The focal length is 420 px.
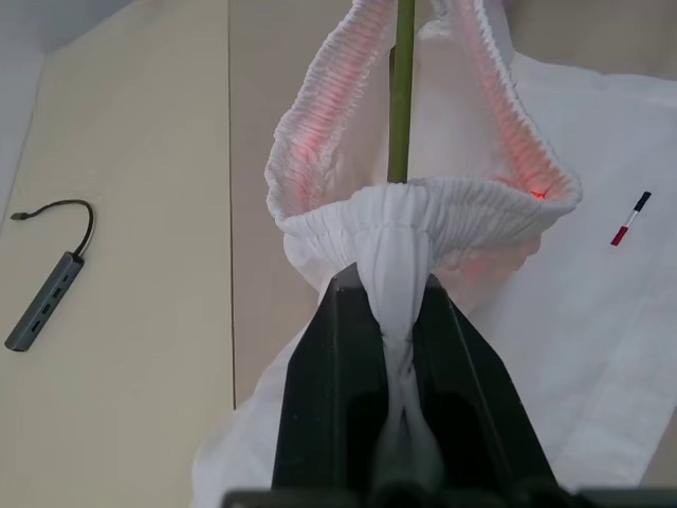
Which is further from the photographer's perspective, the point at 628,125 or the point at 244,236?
the point at 244,236

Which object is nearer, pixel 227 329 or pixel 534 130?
pixel 534 130

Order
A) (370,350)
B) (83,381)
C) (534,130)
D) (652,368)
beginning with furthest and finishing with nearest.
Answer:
1. (83,381)
2. (652,368)
3. (534,130)
4. (370,350)

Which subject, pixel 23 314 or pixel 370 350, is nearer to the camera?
pixel 370 350

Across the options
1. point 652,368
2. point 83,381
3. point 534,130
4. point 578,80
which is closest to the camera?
point 534,130

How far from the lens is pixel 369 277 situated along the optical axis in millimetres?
71

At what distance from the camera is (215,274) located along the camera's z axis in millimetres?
351

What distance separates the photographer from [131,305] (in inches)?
15.26

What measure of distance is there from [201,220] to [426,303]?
352mm

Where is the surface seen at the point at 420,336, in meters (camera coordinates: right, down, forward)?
(0.013, 0.013, 0.065)

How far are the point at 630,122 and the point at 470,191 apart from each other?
0.231 meters

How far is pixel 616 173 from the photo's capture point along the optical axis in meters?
0.238

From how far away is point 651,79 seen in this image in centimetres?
26.0

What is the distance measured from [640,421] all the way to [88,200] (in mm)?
549

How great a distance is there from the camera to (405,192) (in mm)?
75

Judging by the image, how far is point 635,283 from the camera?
215 millimetres

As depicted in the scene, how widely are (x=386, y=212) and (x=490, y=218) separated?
0.098ft

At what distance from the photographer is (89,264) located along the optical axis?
0.439 metres

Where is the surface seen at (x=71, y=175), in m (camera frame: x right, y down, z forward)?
(-0.348, -0.102, 0.533)

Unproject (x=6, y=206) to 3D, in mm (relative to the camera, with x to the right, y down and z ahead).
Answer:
(-446, -63, 549)

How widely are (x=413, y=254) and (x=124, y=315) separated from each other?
0.385 meters

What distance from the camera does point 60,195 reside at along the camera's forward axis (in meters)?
0.526

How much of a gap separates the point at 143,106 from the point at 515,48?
43.0 centimetres
